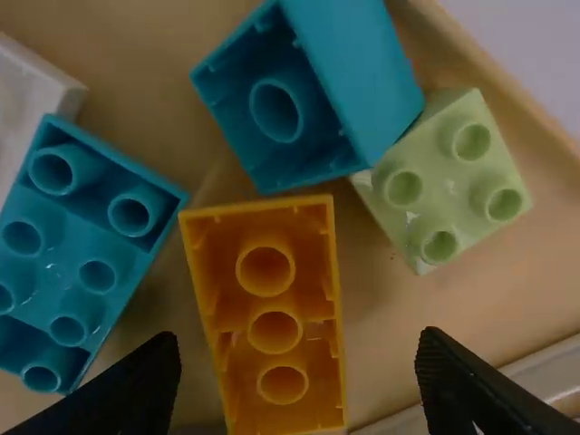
(1) How far across, left or right, is the blue block at pixel (x=362, y=72) from the jaws?
Solution: right by 1.1 centimetres
(2) In order to align with the pale green block at pixel (x=452, y=185), should the arm translate left or right?
A) left
B) right
Solution: B
(3) How far above or below the gripper's pointing line does the blue block at pixel (x=362, y=72) sit in the in-hand camera?
A) down by 6.9 centimetres
B) up by 6.9 centimetres
Solution: B
(4) What depth would a depth sensor at the camera report for the blue block at pixel (x=362, y=72)?
A) 13.7 centimetres
B) 6.4 centimetres
C) 29.3 centimetres
Solution: B
(5) I need to know whether the orange block at pixel (x=317, y=398) is less than 3 centimetres from the hand's fingertips.
A) Yes
B) No
Solution: A
(6) Gripper vs the pale green block at pixel (x=452, y=185) in the camera picture: move up or move down to point straight at it?
A) up
B) down
Solution: A
